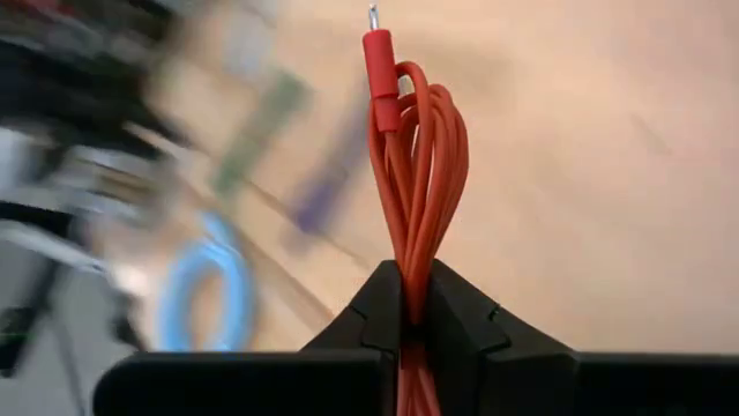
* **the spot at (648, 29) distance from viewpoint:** 0.219 metres
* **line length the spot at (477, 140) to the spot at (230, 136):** 0.308 metres
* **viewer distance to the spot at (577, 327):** 0.206 metres
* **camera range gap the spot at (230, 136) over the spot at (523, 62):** 0.190 metres
